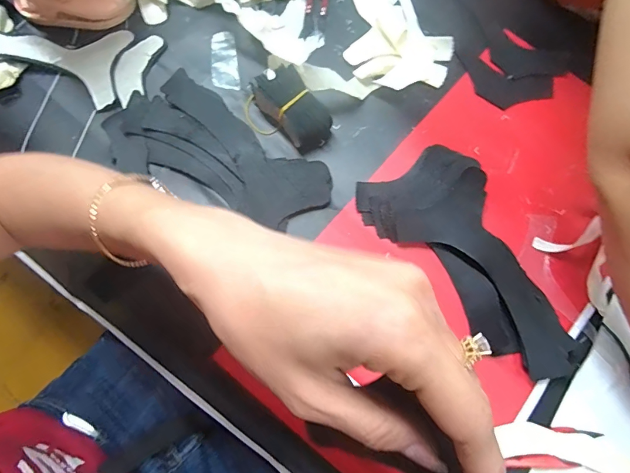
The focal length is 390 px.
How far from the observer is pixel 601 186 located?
0.278 meters

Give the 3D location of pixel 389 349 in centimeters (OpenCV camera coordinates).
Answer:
(2.3, 3.5, 12.0)

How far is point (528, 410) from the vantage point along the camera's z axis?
321 mm

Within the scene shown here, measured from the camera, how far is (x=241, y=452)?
0.465m

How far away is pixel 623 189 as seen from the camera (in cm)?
26.5

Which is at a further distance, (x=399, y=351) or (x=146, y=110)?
(x=146, y=110)

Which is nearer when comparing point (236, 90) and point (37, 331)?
point (236, 90)

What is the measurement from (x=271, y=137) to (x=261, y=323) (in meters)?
0.281

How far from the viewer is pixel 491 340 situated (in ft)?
1.058

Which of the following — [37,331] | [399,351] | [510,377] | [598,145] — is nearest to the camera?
[399,351]

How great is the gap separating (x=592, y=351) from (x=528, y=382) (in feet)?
0.218

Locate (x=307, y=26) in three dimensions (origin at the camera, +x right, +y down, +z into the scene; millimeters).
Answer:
(-8, -225, 417)

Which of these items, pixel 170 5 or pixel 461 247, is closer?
pixel 461 247

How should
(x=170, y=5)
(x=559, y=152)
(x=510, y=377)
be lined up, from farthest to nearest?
(x=170, y=5) → (x=559, y=152) → (x=510, y=377)

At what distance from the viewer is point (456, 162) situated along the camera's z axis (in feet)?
1.188

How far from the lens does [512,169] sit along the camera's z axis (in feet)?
1.254

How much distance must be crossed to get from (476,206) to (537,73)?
16.9cm

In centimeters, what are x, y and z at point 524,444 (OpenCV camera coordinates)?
(16.8, 16.7, 31.3)

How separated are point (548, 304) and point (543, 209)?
0.091 meters

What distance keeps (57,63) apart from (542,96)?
49.9cm

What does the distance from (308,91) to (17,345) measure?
1.120 metres

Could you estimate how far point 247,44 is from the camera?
1.358 ft

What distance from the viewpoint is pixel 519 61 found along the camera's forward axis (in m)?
0.406
